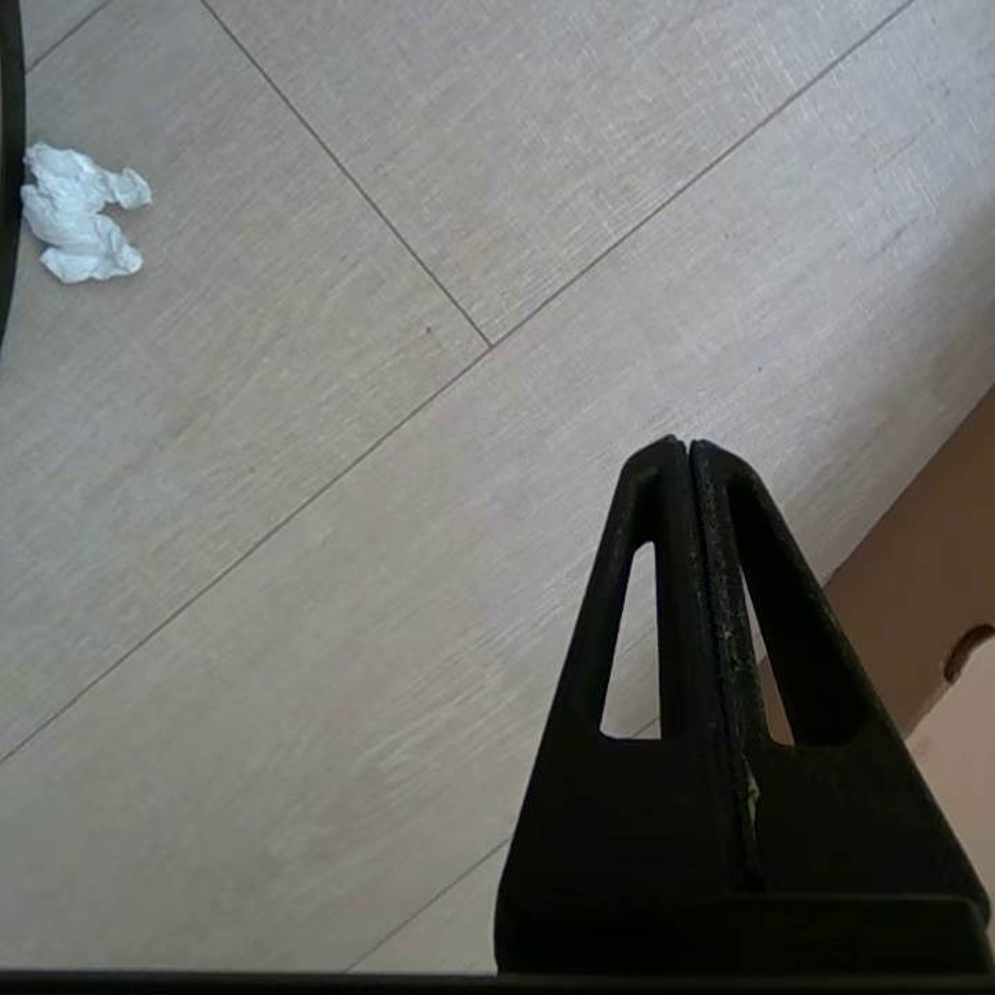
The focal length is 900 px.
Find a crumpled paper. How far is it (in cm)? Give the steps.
Position in the image: (78, 213)
Opposite edges: (74, 283), (90, 157)
Apparent size = √((90 - 74)² + (283 - 157)²) = 127 px
Actual size ≈ 5.6 cm
Depth = focal length · actual size / apparent size = 900 · 5.6 / 127 = 39.7 cm
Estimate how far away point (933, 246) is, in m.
0.472
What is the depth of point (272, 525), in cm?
45.6
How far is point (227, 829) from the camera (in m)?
0.492
